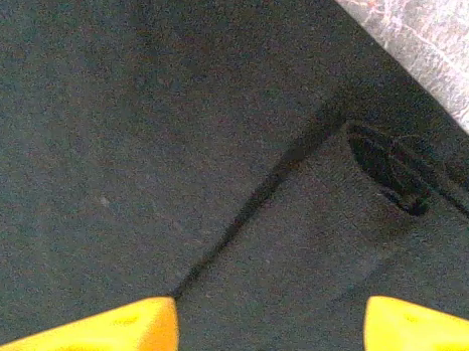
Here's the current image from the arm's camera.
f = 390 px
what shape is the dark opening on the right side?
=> a narrow oval
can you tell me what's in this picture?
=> a dark piece of fabric with a fold and a small opening lies on a pale mottled surface, with two yellow gripper fingertips at the bottom.
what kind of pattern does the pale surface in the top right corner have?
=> mottled and speckled
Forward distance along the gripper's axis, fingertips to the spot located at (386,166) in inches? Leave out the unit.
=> 1.5
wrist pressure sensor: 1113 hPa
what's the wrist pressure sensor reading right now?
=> 1113 hPa
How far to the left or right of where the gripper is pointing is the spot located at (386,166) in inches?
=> 1.4 right
